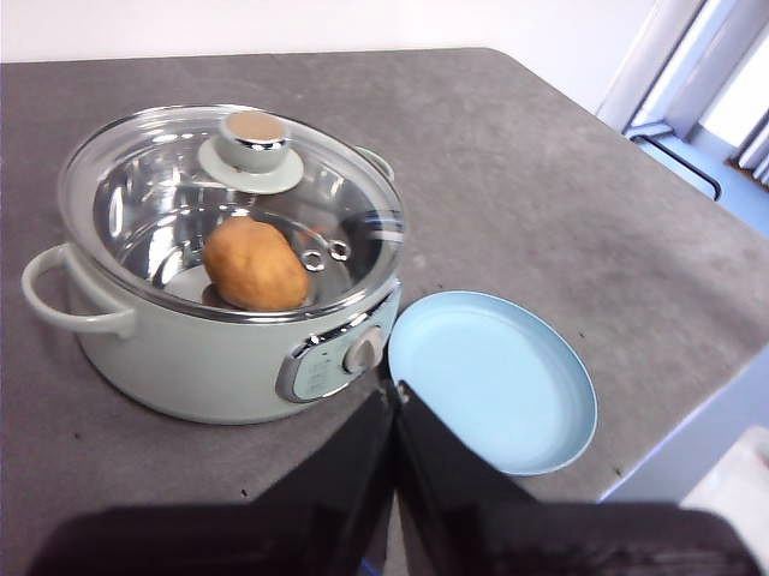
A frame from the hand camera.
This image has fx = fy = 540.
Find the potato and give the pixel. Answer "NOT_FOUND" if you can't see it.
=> (254, 265)
